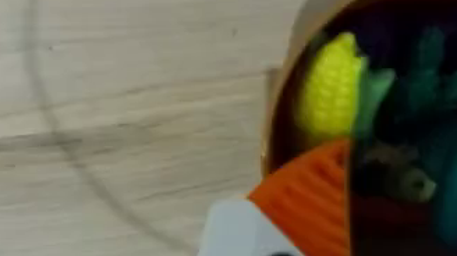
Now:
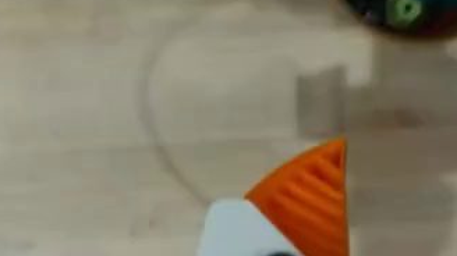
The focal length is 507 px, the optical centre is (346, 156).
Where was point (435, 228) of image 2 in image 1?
out of view
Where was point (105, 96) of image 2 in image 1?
out of view
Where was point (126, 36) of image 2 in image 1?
out of view
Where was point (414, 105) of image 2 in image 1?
out of view
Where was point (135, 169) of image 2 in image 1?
out of view
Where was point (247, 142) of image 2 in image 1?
out of view
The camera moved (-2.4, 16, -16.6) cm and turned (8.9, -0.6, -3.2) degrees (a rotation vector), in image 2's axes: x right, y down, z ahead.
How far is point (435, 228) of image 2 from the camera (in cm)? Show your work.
Match in image 1: out of view, so can't triangulate
Depth ≈ 46.8 cm
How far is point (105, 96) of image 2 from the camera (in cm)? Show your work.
Match in image 1: out of view, so can't triangulate
Depth ≈ 46.3 cm
